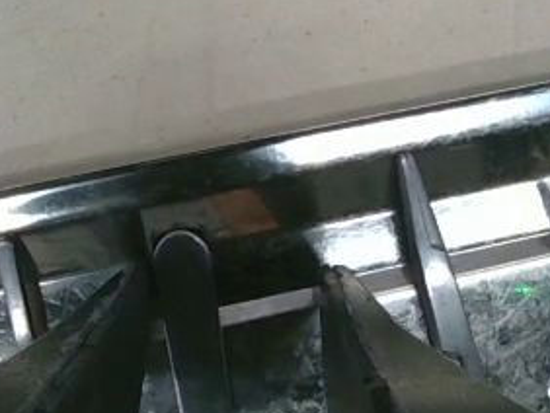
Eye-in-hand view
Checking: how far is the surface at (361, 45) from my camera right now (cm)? Looks like 14.5 cm.
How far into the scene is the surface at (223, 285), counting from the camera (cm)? The camera is 15.3 cm from the surface at (223, 285).
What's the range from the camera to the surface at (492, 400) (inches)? The surface at (492, 400) sits about 3.3 in away.
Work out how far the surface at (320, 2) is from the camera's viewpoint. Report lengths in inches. It's about 5.6 in away.
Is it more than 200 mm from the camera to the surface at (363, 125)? No.
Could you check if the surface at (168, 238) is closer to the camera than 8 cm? No.
